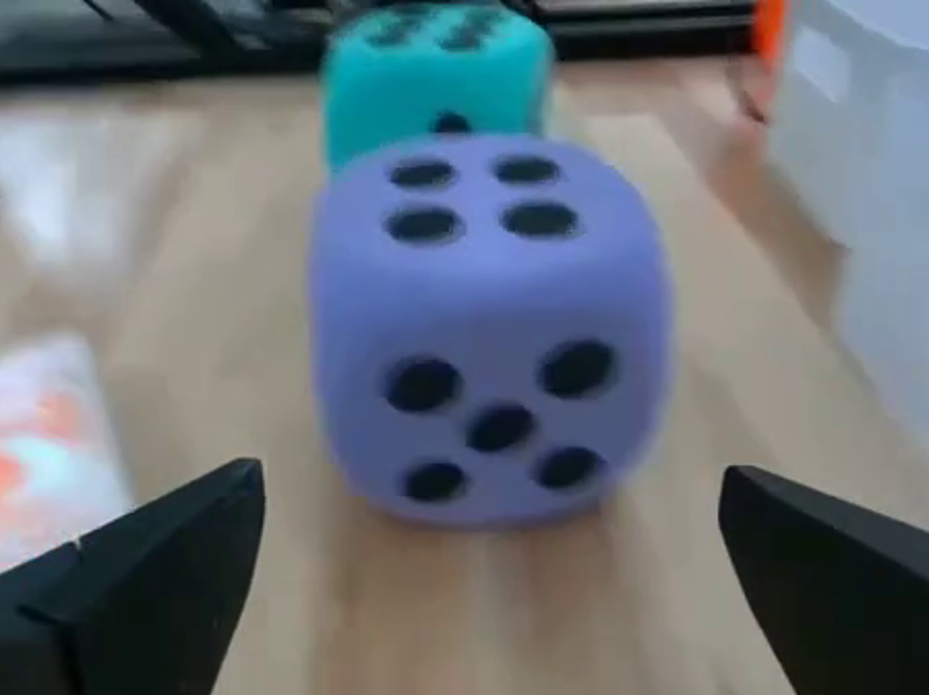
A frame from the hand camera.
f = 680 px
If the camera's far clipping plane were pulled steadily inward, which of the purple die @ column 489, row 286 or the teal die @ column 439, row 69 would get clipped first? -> the teal die
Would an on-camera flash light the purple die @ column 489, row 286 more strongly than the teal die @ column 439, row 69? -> yes
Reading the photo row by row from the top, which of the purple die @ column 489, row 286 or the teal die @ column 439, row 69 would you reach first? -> the teal die
